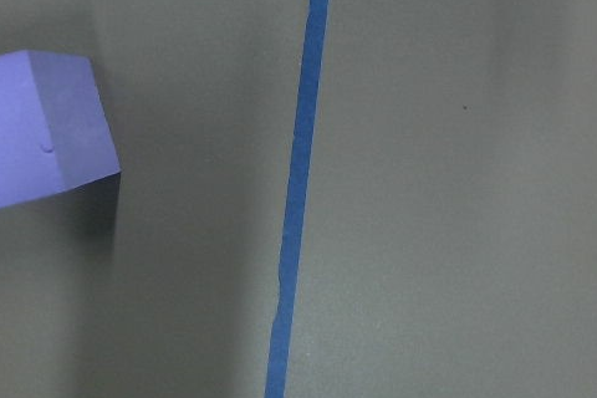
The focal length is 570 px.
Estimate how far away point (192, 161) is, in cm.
29.8
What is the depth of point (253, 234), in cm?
30.0
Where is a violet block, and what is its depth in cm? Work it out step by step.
Location: (24, 131)
Edge pixels: (4, 55), (39, 199)
Span in the image = √((39 − 4)² + (199 − 55)²) = 148 px
Actual span ≈ 6.0 cm
Depth = focal length × actual span / span in the image = 570 × 6.0 / 148 = 23.1 cm
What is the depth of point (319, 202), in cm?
30.1
